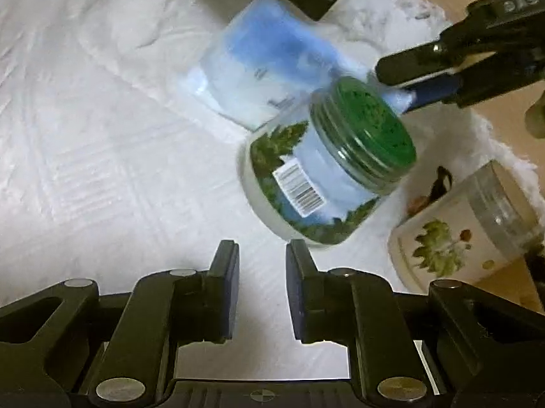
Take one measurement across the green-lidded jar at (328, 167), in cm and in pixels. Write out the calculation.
True size ≈ 7.4 cm
Opposite edges: (282, 112), (368, 215)
Size in pixels = √((368 - 282)² + (215 - 112)²) = 134 px
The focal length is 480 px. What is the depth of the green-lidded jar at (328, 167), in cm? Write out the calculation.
Distance from the camera = focal length · true size / size in pixels = 480 · 7.4 / 134 = 26.5 cm
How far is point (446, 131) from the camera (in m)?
0.445
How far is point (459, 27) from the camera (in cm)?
25.6
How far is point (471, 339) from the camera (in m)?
0.068
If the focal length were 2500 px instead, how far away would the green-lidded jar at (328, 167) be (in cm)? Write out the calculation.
Distance from the camera = focal length · true size / size in pixels = 2500 · 7.4 / 134 = 138.1 cm
